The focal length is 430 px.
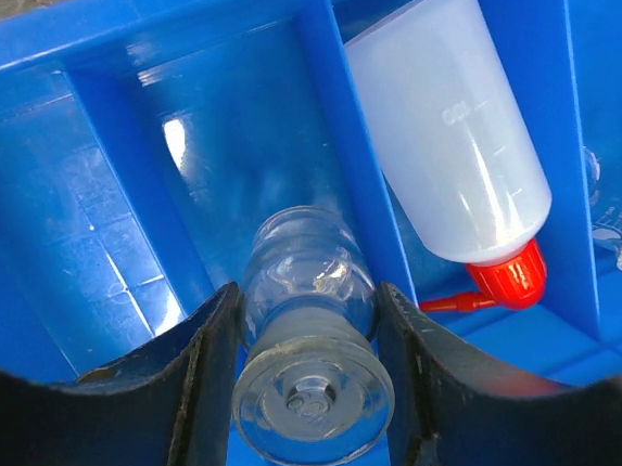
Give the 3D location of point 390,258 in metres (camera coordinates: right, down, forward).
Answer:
(0.034, 0.011, 0.183)

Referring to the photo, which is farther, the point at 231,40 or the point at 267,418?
the point at 231,40

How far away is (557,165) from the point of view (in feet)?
0.598

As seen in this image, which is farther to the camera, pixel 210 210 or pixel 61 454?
pixel 210 210

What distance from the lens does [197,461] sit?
0.284 ft

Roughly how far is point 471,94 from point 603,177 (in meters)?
0.134

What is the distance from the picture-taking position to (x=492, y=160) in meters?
0.164

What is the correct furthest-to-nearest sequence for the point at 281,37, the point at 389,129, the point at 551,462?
1. the point at 281,37
2. the point at 389,129
3. the point at 551,462

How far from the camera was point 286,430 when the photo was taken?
108 millimetres

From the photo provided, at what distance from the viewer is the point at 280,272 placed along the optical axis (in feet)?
0.444

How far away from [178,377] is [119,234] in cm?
14.2

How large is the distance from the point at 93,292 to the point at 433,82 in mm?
179

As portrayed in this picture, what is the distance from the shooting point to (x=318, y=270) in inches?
5.31

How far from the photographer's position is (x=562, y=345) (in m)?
0.200

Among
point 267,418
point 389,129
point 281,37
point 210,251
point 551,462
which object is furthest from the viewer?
point 210,251

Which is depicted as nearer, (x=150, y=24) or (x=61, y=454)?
(x=61, y=454)

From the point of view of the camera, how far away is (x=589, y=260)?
0.603 feet

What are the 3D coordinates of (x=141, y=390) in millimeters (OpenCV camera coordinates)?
(-25, 23, 62)

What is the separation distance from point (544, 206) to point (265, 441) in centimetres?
14.3

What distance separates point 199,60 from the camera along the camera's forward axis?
18.4 centimetres

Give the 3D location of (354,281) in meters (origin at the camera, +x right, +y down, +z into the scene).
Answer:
(0.014, 0.015, 0.135)

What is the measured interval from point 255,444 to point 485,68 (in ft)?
0.483
